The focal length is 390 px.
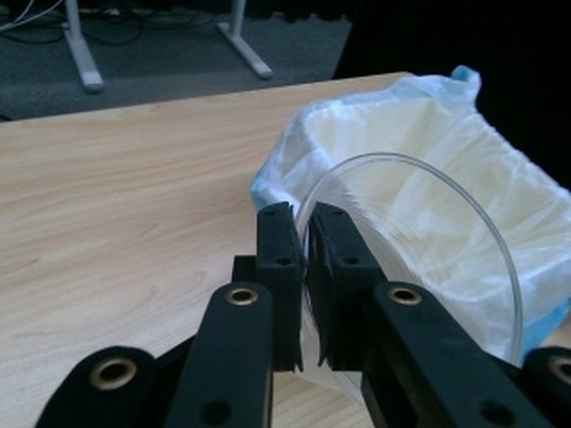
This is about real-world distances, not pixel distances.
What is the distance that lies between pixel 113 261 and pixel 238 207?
0.13 meters

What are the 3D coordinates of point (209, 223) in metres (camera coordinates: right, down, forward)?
(-0.072, 0.009, 0.362)

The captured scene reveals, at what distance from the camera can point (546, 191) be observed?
0.28 meters

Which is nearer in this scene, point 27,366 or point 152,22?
point 27,366

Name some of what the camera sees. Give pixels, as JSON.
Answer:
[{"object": "clear plastic cup", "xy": [418, 268]}]

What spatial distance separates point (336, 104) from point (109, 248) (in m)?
0.21

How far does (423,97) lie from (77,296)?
309 mm

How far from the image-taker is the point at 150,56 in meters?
1.67

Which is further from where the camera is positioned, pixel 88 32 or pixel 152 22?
pixel 152 22

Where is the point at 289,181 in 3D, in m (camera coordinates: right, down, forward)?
(0.002, -0.020, 0.235)

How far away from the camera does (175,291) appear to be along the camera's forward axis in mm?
308

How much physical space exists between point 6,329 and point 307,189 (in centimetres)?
22.8

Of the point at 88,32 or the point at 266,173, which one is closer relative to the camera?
the point at 266,173

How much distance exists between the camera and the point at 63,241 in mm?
307

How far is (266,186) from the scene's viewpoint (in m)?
0.24

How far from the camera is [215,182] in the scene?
0.40 meters

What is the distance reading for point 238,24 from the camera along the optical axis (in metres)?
1.87

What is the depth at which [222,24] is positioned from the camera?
1.98 m
